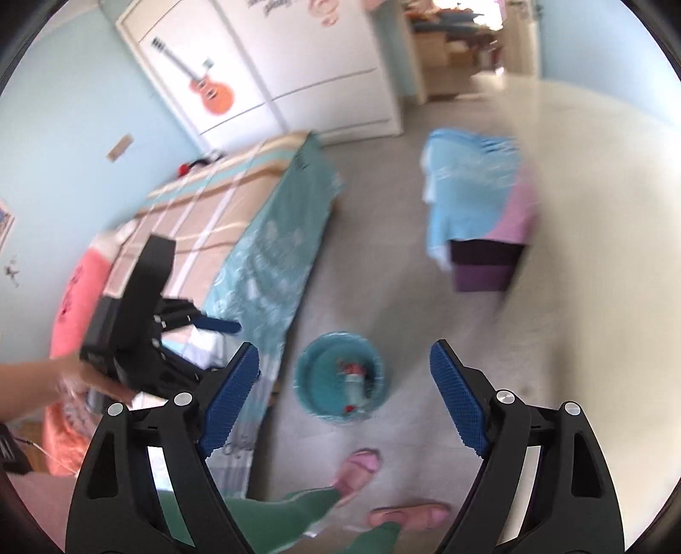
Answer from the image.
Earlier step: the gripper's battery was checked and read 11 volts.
[request] The spot at (528, 102) — depth, in centimeters? Leave out the unit.
[reply] 25.6
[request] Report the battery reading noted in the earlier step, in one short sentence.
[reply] The battery read 11 volts.
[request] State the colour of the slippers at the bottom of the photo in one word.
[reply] Pink
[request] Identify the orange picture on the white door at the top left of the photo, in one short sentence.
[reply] It is a picture of a guitar.
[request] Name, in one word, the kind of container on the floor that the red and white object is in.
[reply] Basin
